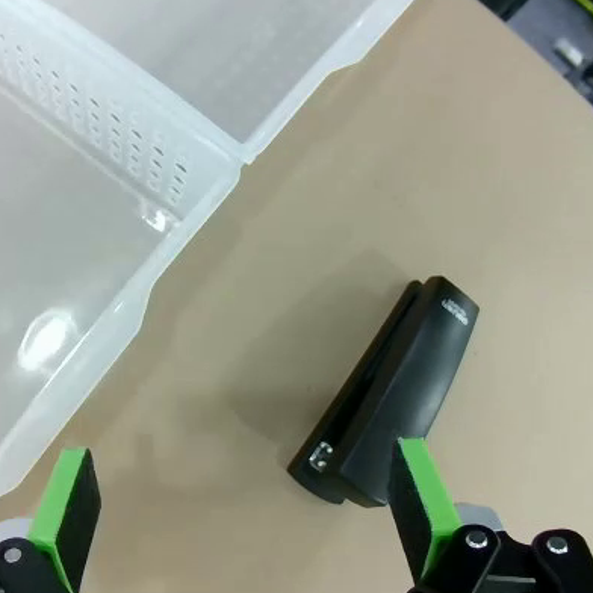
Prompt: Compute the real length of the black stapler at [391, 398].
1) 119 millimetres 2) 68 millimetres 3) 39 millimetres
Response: 1

